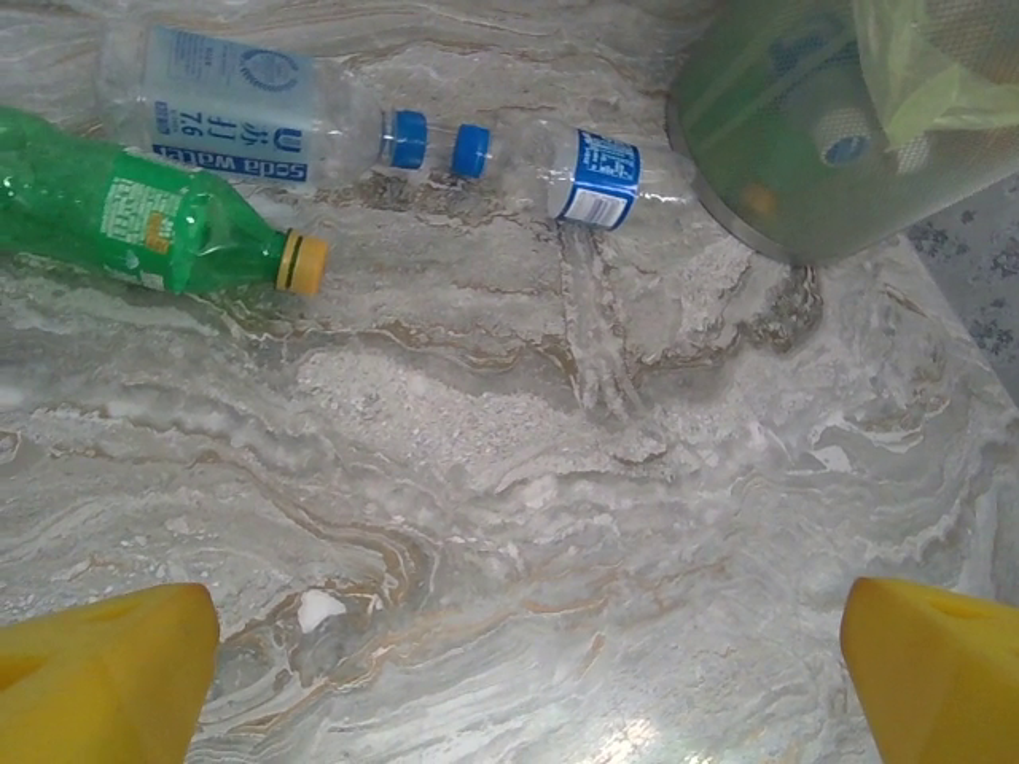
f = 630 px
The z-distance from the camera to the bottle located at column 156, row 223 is 27.2 cm.
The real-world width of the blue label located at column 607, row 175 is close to 4.2 cm.
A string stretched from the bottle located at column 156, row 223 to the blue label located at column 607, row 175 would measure 24.7 cm.
